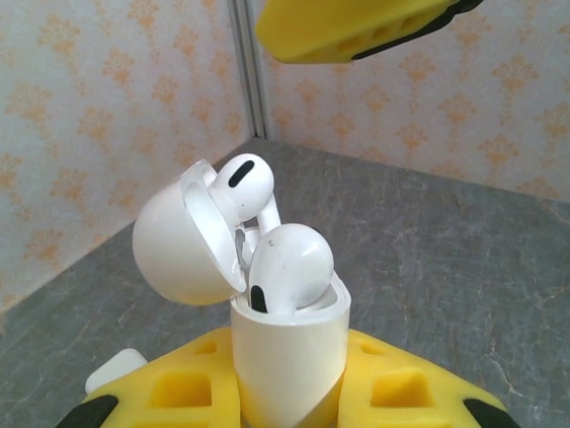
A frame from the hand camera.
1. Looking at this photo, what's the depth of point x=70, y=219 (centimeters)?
59.2 centimeters
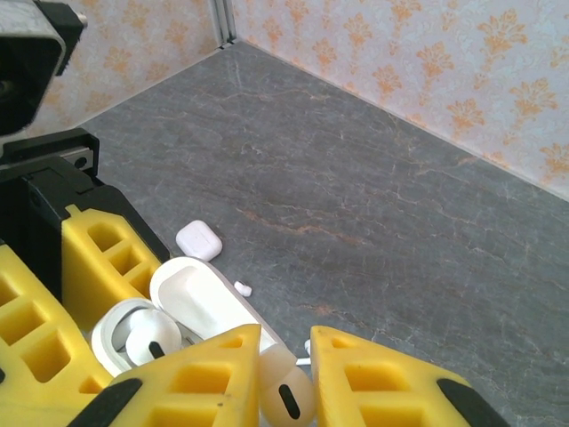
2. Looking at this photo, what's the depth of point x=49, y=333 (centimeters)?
9.7 centimeters
